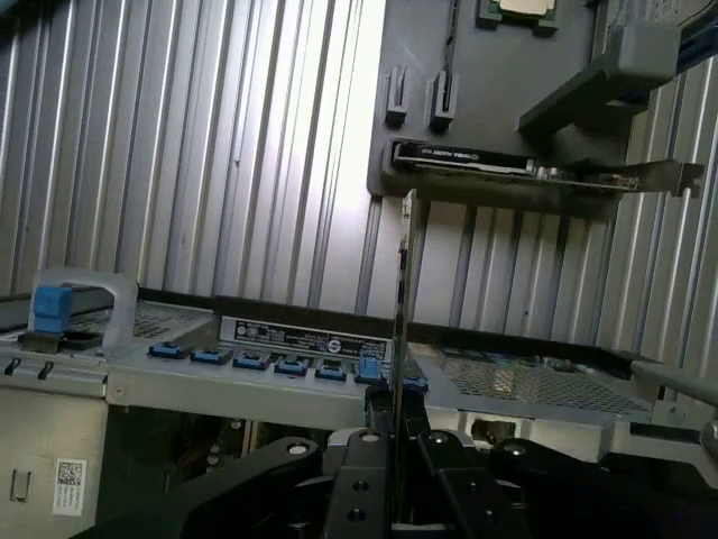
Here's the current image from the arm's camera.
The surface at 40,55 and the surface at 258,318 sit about 27 centimetres from each other.
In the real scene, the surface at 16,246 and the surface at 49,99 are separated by 12 centimetres, point to point.
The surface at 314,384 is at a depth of 21 centimetres.
